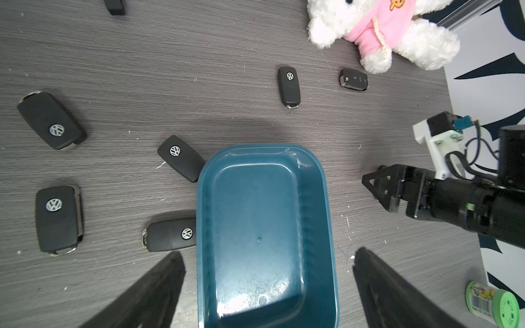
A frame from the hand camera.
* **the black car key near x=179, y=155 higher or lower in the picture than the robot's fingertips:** Higher
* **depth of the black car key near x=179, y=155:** 24.5 centimetres
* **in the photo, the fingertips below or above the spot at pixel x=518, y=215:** Below
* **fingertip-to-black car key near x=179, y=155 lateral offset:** Left by 11.6 centimetres
